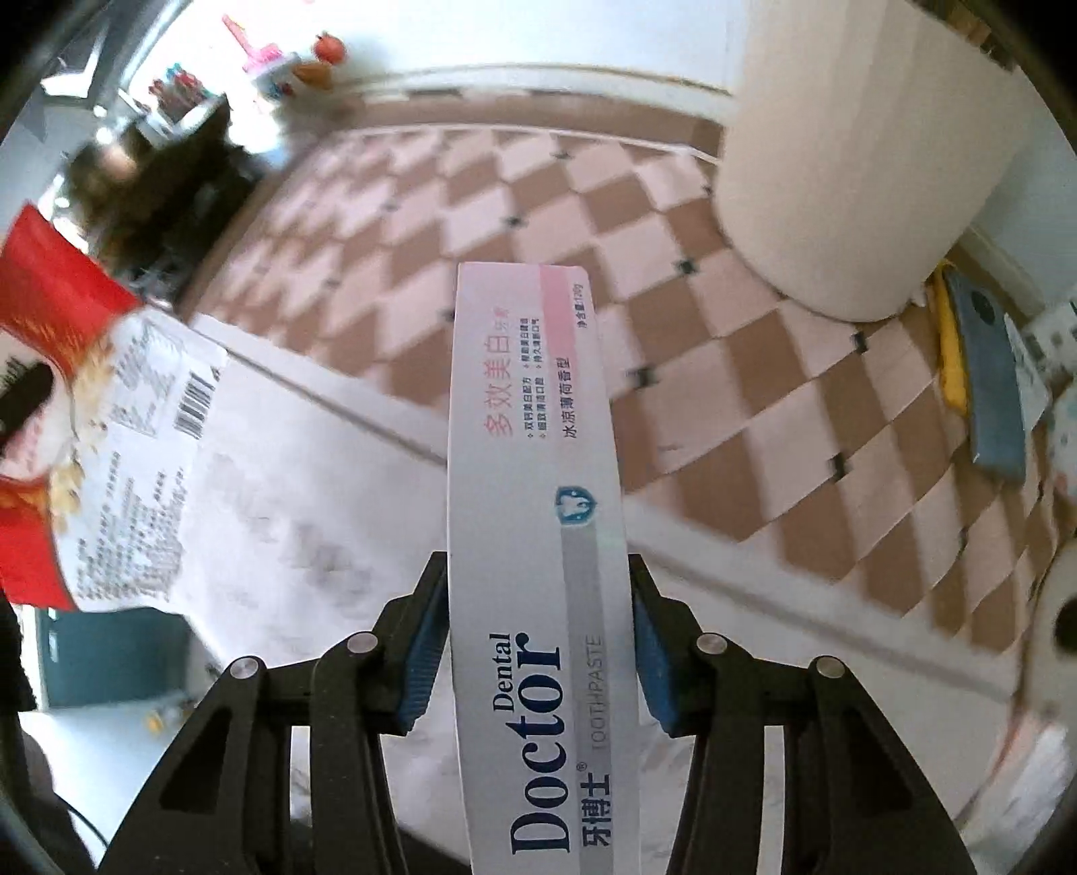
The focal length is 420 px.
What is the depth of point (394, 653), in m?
0.075
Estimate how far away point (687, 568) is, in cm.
20.3
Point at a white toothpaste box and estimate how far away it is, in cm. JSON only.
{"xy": [540, 600], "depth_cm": 10.1}
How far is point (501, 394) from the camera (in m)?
0.125
